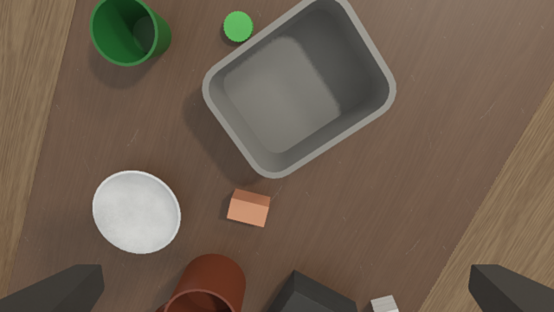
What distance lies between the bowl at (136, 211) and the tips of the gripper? 17.1 inches
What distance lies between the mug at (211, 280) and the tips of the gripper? 14.8 inches
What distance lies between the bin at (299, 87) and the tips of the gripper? 14.3 inches
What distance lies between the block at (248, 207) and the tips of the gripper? 13.9 inches
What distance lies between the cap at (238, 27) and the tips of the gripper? 14.4 inches
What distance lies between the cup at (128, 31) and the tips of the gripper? 16.1 inches
